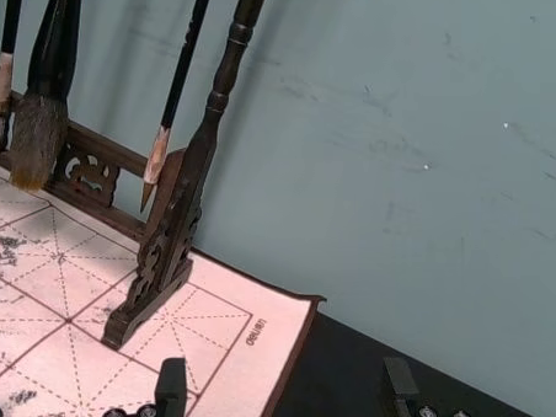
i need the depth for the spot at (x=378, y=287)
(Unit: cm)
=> 42 centimetres
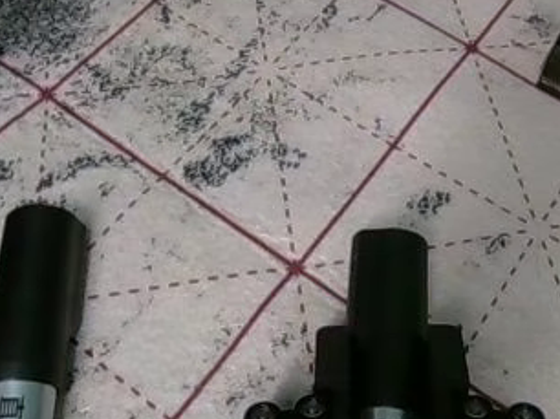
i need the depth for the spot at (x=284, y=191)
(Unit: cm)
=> 21 centimetres
